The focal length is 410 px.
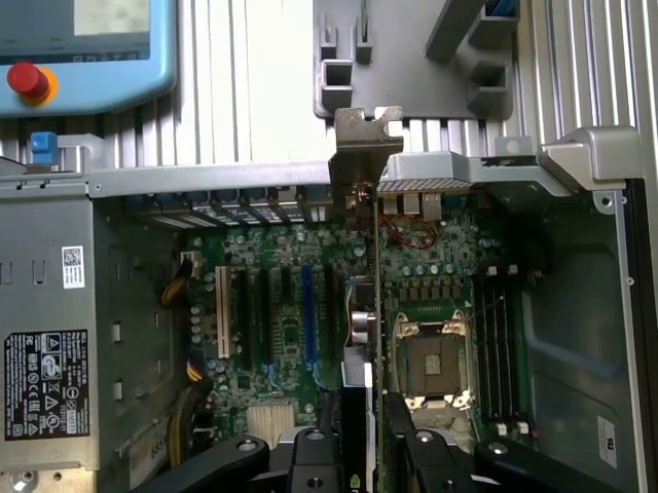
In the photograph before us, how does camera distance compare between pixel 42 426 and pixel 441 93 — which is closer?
pixel 42 426

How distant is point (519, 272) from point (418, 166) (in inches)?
7.96

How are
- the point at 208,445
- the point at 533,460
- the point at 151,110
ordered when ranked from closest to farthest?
the point at 533,460 < the point at 208,445 < the point at 151,110

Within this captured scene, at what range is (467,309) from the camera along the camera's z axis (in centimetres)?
39.1

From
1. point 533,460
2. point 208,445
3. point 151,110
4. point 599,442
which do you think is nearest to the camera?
point 533,460

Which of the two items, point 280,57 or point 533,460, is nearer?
point 533,460

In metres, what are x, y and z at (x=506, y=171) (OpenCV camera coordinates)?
(0.116, -0.053, 0.263)

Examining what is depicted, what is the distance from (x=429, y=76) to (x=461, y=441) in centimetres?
36.4

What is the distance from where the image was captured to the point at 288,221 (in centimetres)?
37.9

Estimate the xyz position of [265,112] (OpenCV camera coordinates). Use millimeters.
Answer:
(-65, -144, 418)

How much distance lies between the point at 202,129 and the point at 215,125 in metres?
0.014

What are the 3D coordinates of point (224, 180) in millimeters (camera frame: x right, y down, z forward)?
(-63, -43, 245)

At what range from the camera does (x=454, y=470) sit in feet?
0.288

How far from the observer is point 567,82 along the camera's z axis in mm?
424

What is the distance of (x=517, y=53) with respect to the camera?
42.6 centimetres

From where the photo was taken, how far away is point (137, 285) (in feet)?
0.992

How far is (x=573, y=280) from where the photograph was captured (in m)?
0.307

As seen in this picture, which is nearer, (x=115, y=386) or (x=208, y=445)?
(x=115, y=386)

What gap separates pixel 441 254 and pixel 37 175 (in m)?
0.329

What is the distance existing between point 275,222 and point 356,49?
0.193 m

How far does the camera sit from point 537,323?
373 millimetres

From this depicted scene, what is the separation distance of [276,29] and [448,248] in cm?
29.1

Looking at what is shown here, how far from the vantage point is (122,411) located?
0.270 m
